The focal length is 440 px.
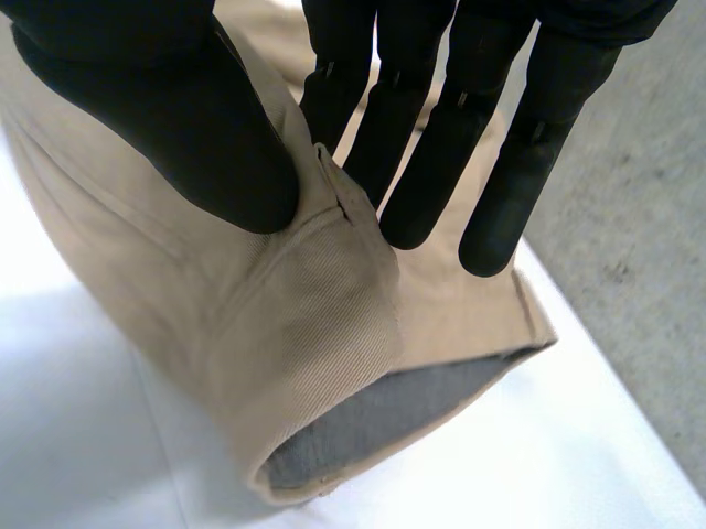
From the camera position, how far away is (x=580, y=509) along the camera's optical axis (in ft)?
0.95

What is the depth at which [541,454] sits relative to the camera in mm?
294

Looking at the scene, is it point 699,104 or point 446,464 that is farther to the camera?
point 699,104

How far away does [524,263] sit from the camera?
0.57 metres

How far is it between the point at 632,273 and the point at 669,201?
9.2cm

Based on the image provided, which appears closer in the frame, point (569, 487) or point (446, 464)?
point (446, 464)

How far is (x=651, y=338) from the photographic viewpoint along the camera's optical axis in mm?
513

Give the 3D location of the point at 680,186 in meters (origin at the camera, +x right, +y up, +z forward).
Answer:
(0.370, 0.083, 0.481)

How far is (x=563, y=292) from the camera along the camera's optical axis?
1.885 ft

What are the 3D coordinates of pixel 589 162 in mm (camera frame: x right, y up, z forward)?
(300, 123, 538)

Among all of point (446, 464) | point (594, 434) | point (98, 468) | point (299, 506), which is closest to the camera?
point (98, 468)

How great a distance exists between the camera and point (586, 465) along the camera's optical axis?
1.087 feet

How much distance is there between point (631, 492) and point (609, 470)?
0.03 m

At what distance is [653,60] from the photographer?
1.569ft

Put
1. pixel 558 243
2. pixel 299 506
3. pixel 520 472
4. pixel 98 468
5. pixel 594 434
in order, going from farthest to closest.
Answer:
1. pixel 558 243
2. pixel 594 434
3. pixel 520 472
4. pixel 299 506
5. pixel 98 468

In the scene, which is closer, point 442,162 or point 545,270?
point 442,162

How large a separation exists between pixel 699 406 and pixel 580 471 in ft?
0.93

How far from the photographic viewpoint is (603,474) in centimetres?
34.5

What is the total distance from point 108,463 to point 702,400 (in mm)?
600

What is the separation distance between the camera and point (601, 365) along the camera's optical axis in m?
0.51

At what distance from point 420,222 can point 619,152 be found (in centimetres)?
49.9

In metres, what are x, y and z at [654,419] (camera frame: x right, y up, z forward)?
(0.367, -0.191, 0.517)

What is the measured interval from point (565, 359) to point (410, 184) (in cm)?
38.2
